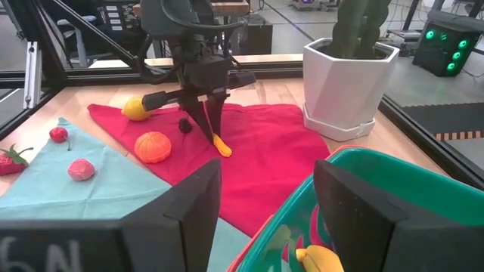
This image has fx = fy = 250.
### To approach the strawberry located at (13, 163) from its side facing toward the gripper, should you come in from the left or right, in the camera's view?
Right.

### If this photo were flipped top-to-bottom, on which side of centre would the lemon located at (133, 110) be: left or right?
Left.

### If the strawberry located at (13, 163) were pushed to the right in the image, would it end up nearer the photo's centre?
Yes.

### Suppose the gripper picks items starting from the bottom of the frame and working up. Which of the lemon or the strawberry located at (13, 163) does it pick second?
The lemon.

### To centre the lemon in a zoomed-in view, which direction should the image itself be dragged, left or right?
Right.

